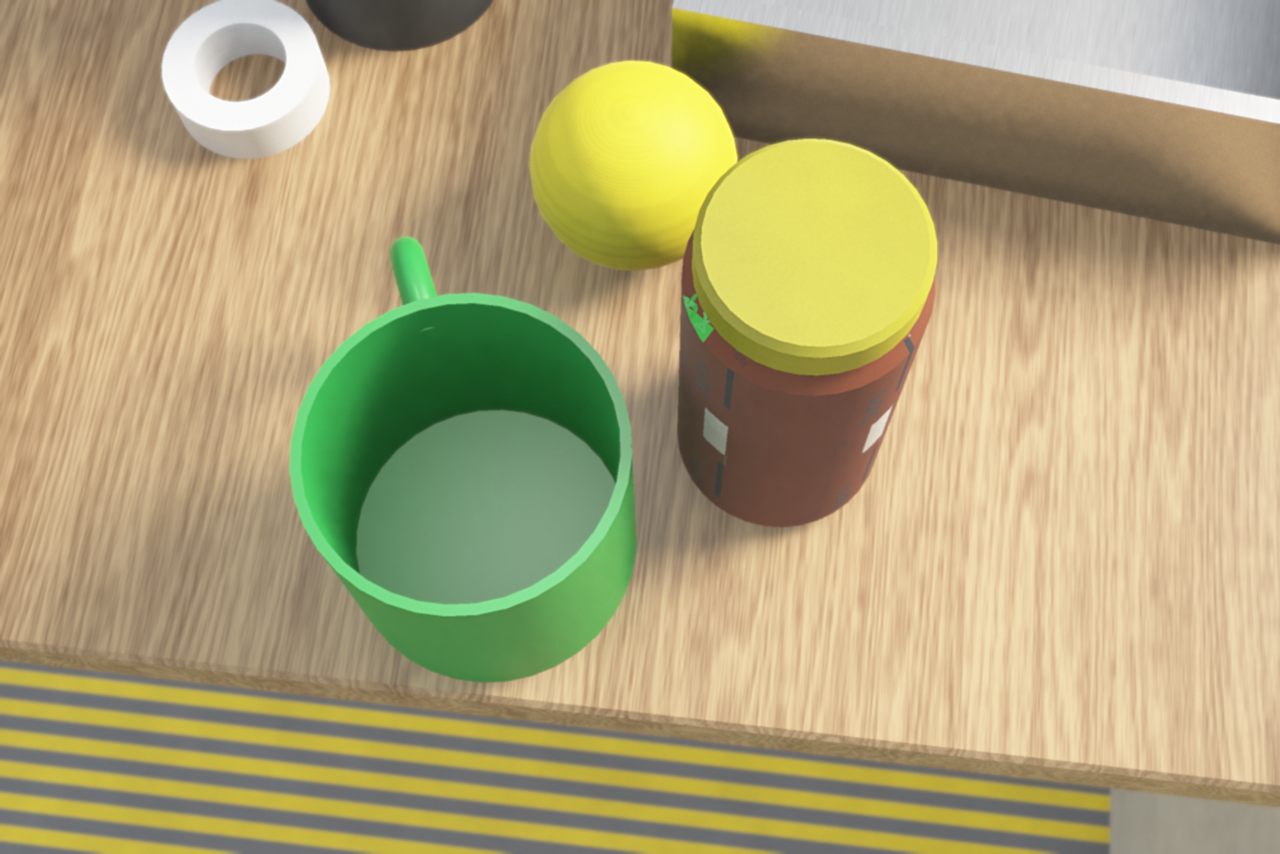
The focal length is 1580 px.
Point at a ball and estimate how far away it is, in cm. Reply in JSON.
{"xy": [628, 163], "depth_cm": 47.7}
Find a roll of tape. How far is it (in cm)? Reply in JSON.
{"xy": [231, 41], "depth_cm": 55.6}
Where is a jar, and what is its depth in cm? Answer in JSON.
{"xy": [799, 327], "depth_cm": 37.6}
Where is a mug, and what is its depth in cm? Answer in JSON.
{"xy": [469, 479], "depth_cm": 50.5}
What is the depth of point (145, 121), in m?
0.56
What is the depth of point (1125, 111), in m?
0.48
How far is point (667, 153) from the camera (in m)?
0.48
